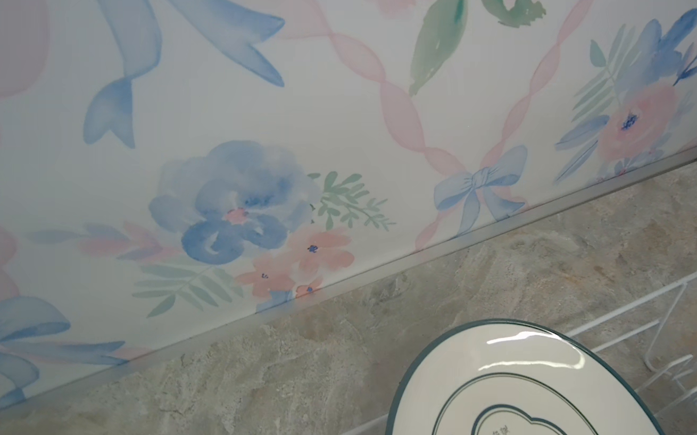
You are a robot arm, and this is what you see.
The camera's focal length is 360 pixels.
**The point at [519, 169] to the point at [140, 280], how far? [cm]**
I get 48.0 centimeters.

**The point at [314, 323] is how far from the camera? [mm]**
It's roughly 451 millimeters from the lens.

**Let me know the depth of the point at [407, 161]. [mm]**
Roughly 419 millimeters from the viewpoint.

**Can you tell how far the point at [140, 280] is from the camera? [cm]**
41.4 centimeters.

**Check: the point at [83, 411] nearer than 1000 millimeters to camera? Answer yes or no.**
yes

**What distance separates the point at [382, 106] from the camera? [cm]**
Depth: 36.9 centimeters.

